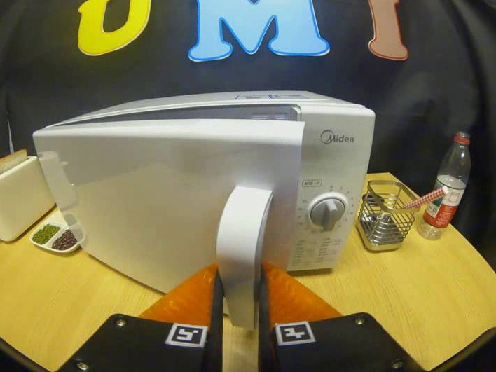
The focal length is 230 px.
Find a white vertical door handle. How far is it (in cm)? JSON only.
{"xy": [243, 243], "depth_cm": 10.5}
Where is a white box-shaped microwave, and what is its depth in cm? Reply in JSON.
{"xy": [332, 124], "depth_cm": 17.8}
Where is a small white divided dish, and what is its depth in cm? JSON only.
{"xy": [53, 232], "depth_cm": 34.8}
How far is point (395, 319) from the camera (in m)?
0.176
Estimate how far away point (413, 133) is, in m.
0.486
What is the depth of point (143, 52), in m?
0.486
